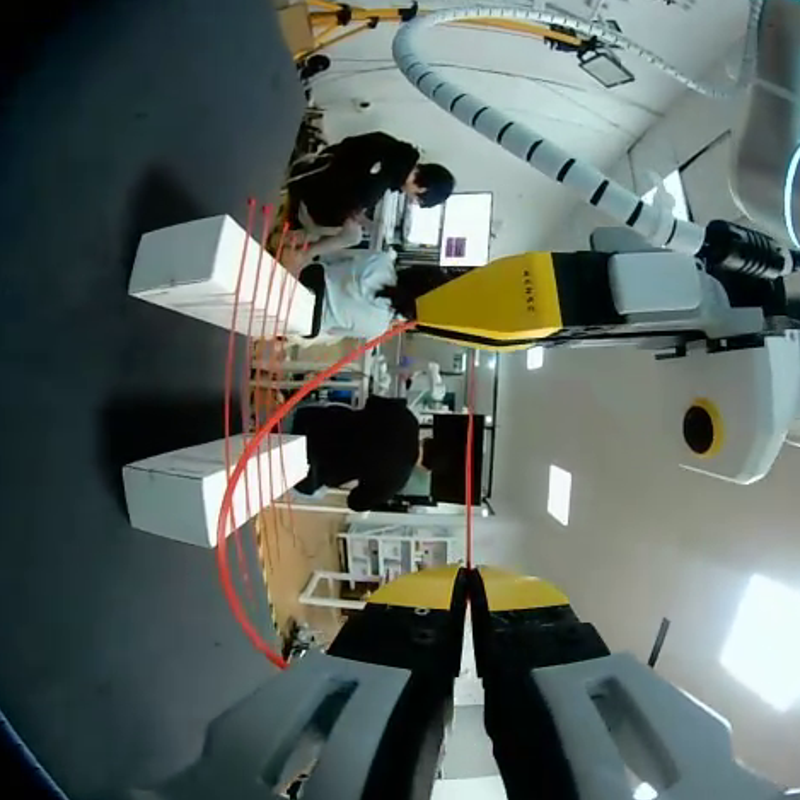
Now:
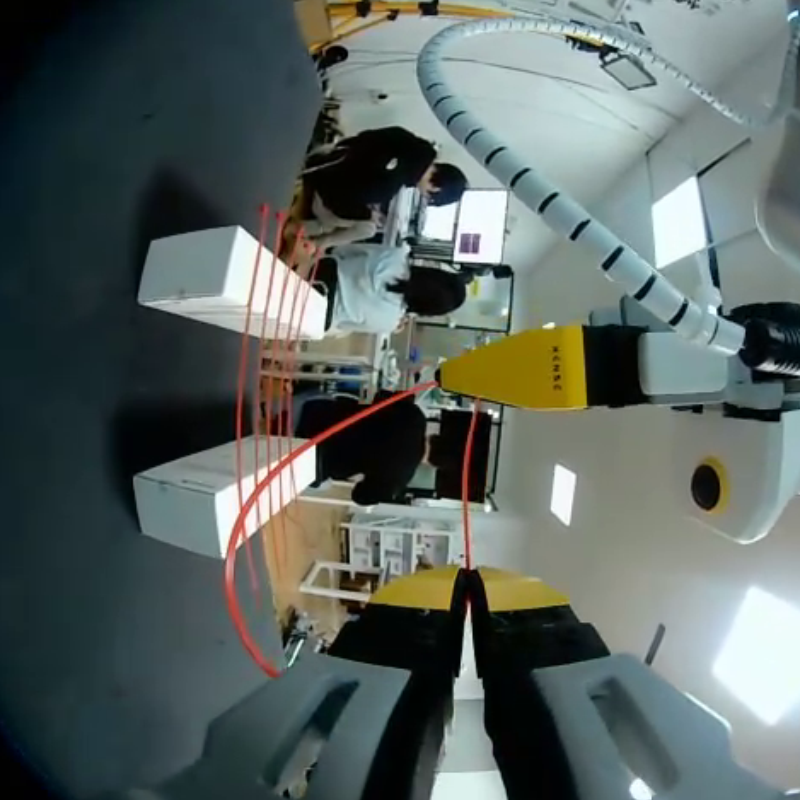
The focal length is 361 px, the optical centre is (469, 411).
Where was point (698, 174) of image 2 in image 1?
[680, 168]
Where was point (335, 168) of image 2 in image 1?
[319, 175]
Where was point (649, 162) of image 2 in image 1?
[631, 161]
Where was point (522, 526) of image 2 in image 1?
[520, 529]
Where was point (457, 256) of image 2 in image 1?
[444, 261]
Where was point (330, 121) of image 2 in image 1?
[313, 131]
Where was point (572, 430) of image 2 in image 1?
[565, 423]
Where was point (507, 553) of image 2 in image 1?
[506, 556]
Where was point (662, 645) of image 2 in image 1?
[666, 642]
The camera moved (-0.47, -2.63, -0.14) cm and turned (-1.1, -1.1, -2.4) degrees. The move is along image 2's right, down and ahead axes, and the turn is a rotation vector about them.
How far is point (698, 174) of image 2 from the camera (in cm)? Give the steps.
In image 1: (680, 168)
Lens distortion: too large to triangulate
Estimated depth ≈ 169.2 cm
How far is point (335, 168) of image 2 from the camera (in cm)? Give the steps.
In image 1: (319, 175)
Lens distortion: too large to triangulate
Estimated depth ≈ 128.6 cm
